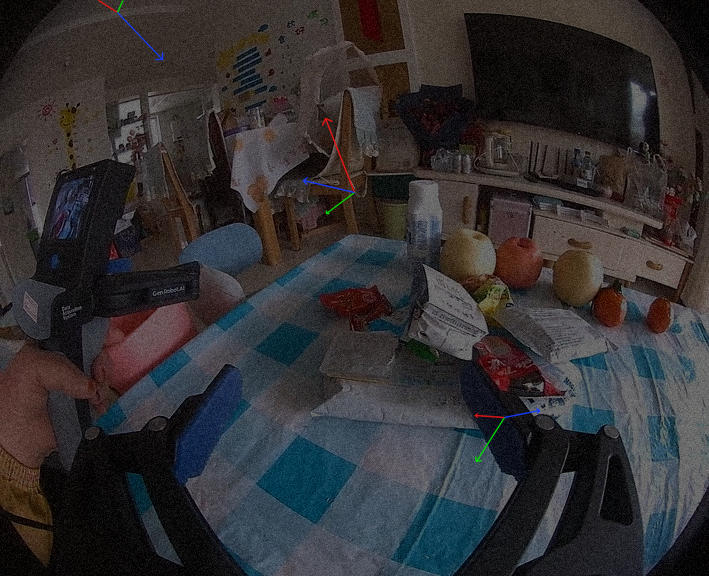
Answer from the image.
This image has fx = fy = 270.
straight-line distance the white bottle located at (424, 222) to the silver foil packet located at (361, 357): 8 inches.
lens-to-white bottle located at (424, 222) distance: 13 inches.
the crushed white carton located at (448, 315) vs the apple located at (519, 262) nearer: The crushed white carton.
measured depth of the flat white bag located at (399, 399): 8 inches.
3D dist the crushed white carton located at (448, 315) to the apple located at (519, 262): 8 inches.
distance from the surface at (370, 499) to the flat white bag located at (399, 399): 3 inches.
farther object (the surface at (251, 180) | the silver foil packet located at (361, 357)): The surface at (251, 180).
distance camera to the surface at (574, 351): 7 inches.
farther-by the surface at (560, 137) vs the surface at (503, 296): 28 inches.
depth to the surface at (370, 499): 6 inches.
